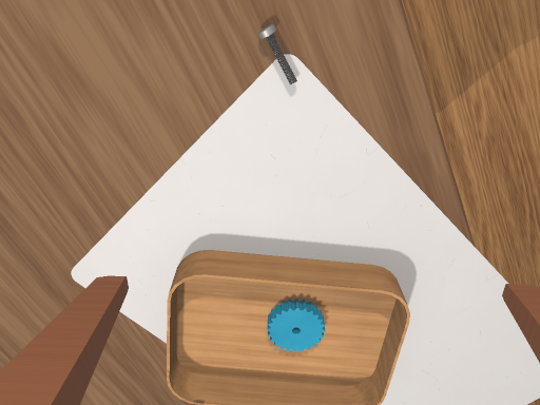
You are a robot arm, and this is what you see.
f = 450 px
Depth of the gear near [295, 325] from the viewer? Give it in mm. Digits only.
386

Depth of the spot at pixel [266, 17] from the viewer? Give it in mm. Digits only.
291

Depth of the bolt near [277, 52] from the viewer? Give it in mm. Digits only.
293

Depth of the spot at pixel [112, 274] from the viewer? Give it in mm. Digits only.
382

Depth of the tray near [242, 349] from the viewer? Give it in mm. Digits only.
416

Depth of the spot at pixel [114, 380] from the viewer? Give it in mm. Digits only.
439

